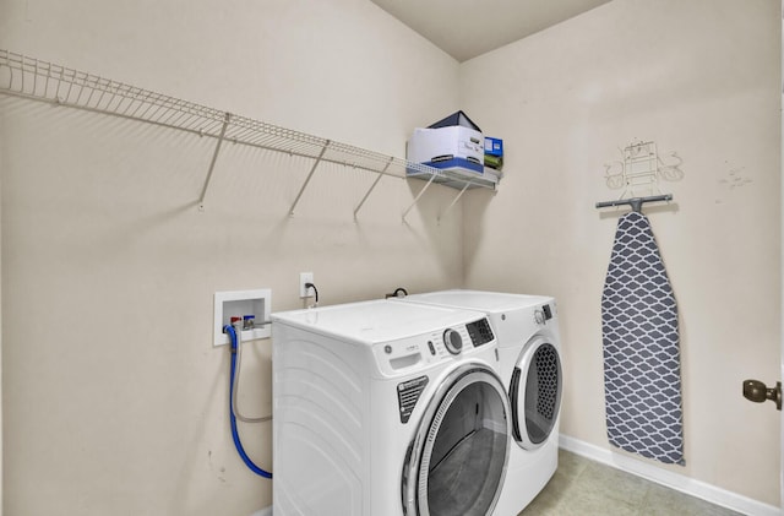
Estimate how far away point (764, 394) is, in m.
0.90
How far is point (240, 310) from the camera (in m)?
1.58
